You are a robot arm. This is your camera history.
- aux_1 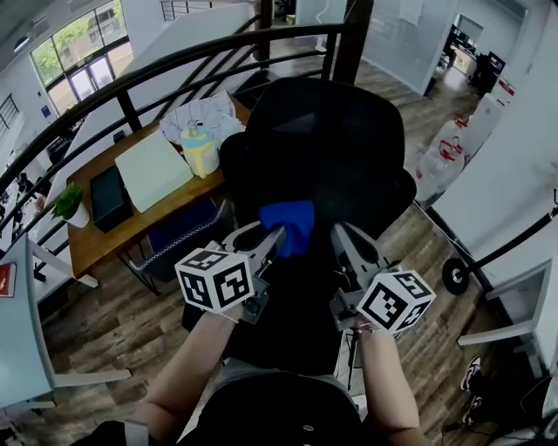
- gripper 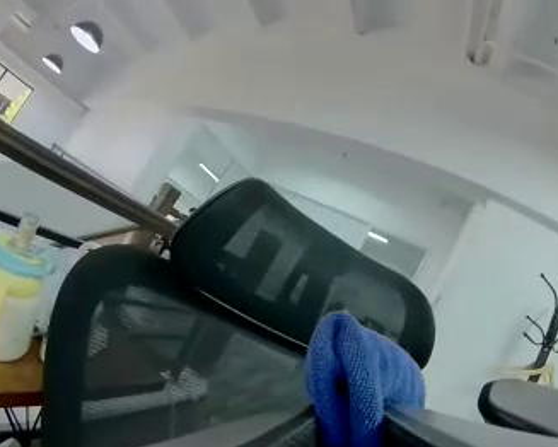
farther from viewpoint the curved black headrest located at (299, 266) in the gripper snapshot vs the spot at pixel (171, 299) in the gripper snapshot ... the curved black headrest located at (299, 266) in the gripper snapshot
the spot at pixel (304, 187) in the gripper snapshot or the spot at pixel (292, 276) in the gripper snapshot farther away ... the spot at pixel (304, 187) in the gripper snapshot
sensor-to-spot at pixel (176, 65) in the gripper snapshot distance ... 3.7 metres
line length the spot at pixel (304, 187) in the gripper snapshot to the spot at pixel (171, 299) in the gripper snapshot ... 3.9 metres
